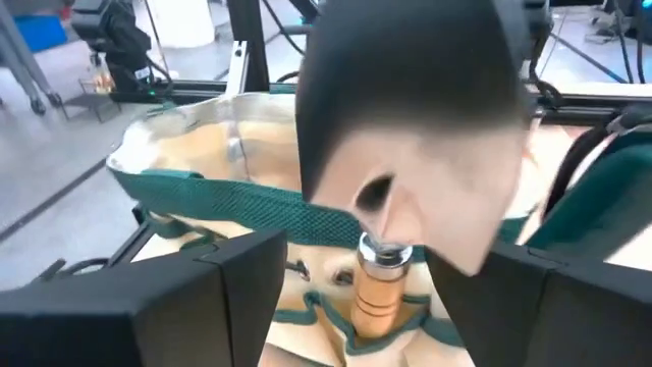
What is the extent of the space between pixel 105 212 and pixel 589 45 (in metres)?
4.793

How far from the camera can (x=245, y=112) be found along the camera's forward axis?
202 millimetres

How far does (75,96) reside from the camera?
272.7 centimetres

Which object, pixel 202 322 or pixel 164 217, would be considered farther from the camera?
pixel 164 217

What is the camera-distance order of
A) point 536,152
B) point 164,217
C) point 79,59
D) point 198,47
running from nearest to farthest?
1. point 164,217
2. point 536,152
3. point 79,59
4. point 198,47

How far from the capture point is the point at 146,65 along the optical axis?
592 mm

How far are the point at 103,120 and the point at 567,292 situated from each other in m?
3.061

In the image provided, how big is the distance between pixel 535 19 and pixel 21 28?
3753 mm

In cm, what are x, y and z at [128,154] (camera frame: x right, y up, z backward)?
(-10.4, 1.7, -17.4)

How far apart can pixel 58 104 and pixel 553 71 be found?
4.304 m

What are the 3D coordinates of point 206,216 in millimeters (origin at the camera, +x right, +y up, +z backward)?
(-54, -14, -149)

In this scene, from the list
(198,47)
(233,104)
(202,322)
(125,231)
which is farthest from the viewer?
(198,47)

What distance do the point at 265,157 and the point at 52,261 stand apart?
1687mm

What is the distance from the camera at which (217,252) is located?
0.221 ft

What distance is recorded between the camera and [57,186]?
185.7cm

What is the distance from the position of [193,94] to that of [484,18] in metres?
0.600

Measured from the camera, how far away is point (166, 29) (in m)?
3.647

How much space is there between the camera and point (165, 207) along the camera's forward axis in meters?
0.156

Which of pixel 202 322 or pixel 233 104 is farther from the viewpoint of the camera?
pixel 233 104

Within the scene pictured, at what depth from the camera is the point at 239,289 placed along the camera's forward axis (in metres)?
0.068

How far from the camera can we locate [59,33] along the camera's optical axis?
2950 millimetres

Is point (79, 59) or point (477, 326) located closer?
point (477, 326)

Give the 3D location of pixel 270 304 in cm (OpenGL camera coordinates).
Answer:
(-1.5, -3.2, -8.9)
